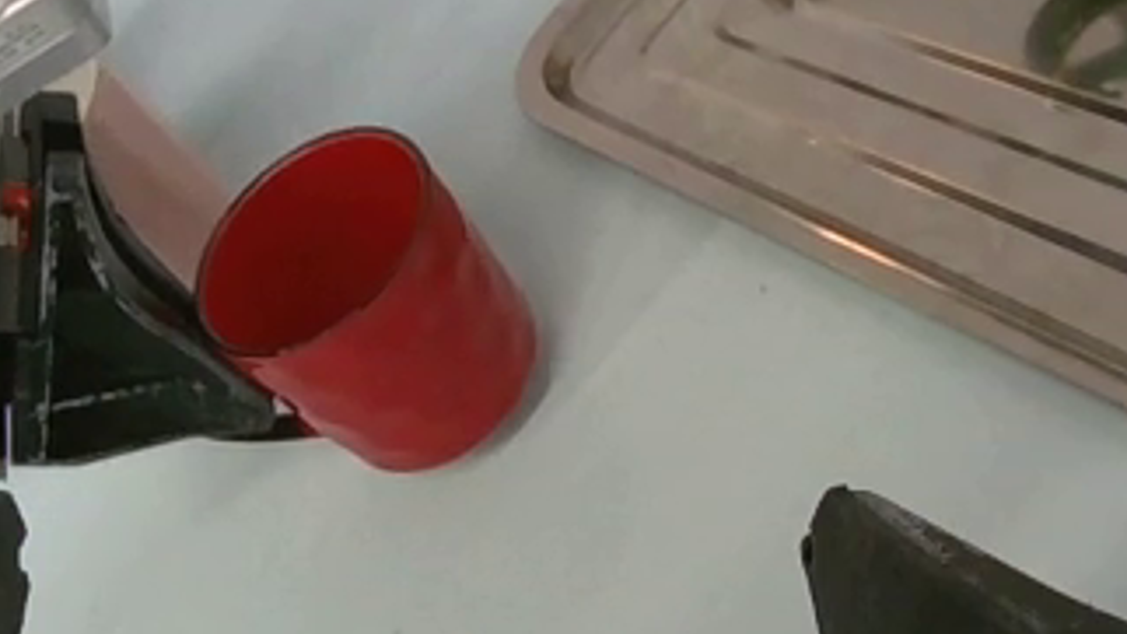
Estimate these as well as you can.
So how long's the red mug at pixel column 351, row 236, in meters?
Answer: 0.116 m
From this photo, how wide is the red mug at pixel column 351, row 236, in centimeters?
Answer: 7.7 cm
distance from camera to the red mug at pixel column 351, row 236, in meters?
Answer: 0.477 m
